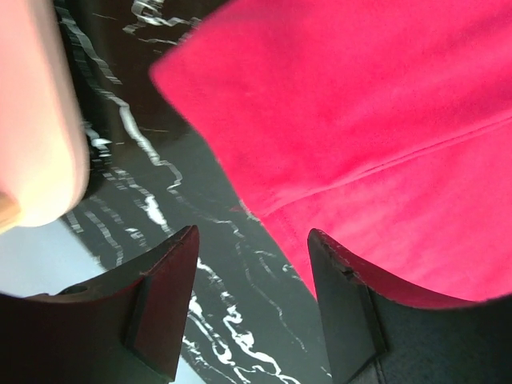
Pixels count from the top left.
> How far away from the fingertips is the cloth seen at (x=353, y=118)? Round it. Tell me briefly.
That's about 0.09 m.
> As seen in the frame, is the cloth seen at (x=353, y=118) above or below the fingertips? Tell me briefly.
The cloth seen at (x=353, y=118) appears above the fingertips in the frame.
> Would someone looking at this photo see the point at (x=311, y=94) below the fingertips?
No.
